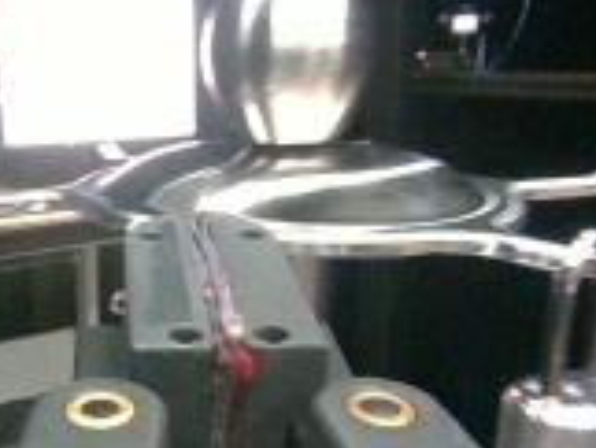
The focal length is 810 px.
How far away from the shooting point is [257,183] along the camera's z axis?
0.483ft

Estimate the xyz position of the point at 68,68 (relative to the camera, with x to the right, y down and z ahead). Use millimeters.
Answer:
(-496, -339, 1697)

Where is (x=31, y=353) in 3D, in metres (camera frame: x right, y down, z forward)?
(-0.600, 0.294, 1.736)

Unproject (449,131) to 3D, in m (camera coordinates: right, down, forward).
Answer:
(0.264, -0.167, 1.573)

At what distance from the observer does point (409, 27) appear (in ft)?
5.042

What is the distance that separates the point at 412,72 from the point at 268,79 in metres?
1.428

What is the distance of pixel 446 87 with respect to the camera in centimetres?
149.7

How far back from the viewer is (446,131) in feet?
5.175

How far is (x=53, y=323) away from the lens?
7.260 feet

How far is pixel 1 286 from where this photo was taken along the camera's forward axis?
2087mm

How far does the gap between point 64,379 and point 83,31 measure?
2.593 feet

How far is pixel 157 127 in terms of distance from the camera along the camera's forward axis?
1852 millimetres

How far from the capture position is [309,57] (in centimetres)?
15.3

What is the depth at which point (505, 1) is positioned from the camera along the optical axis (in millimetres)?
1504
